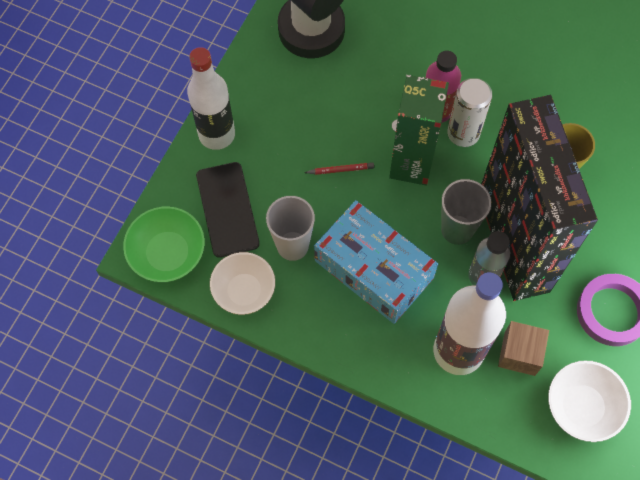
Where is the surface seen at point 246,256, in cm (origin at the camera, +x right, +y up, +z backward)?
(-11.1, -2.5, -150.1)

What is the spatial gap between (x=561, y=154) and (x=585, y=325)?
12.59 inches

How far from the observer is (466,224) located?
1.43 m

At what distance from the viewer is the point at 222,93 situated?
1.47m

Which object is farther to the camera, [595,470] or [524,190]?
[595,470]

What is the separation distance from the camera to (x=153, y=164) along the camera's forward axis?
7.591ft

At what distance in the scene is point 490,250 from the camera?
139.3cm

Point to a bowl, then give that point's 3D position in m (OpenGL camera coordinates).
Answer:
[163,244], at (-0.243, -0.007, -1.537)

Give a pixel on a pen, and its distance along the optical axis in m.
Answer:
(341, 168), 1.576 m

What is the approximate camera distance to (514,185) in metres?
1.36

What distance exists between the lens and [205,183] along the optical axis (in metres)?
1.57

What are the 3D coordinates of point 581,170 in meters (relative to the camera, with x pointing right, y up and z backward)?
(0.418, 0.111, -1.584)

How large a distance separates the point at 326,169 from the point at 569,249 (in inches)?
16.82

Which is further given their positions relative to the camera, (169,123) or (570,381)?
(169,123)

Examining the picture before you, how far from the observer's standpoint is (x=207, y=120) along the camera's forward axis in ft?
4.95

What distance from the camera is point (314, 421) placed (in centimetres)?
209.0

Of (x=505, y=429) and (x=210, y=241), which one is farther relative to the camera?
(x=210, y=241)

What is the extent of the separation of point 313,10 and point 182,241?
0.41 meters

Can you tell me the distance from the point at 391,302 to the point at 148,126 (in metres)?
1.11
